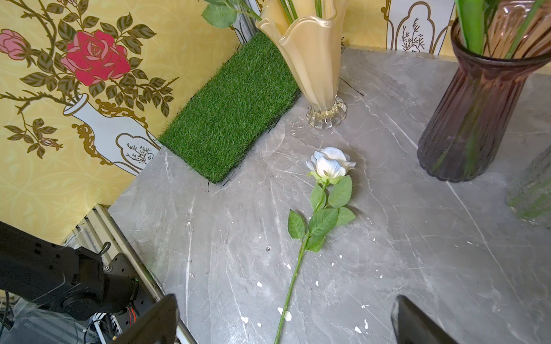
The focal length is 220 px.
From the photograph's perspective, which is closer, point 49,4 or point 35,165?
point 49,4

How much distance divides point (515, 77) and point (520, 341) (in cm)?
28.0

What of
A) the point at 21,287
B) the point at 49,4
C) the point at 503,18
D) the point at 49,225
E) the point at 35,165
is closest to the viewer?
the point at 503,18

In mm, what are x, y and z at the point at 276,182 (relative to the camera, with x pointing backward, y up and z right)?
(-475, -22, 3)

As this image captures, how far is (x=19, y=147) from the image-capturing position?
1.626 feet

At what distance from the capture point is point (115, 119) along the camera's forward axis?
0.605m

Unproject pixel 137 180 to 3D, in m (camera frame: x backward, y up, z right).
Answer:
(-0.637, -0.022, -0.389)

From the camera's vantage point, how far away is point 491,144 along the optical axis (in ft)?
0.929

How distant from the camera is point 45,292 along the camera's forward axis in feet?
1.056

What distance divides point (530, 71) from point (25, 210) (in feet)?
2.962

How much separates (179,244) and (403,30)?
2.220 ft

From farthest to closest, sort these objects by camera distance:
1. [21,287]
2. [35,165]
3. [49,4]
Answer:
[35,165], [49,4], [21,287]

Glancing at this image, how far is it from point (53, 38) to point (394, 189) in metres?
0.728

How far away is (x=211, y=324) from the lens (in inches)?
14.75

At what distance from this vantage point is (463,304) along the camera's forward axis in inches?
11.03

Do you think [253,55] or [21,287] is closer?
[21,287]

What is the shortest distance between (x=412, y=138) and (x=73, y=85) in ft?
2.422

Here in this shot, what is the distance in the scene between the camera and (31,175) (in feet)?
1.721

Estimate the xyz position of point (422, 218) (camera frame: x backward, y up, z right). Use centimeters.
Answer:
(-34.7, -7.0, 23.4)

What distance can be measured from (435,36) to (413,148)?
0.261 metres

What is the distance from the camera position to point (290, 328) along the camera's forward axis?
334 mm

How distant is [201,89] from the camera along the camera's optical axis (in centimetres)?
74.2

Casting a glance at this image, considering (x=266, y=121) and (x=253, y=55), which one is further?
(x=253, y=55)
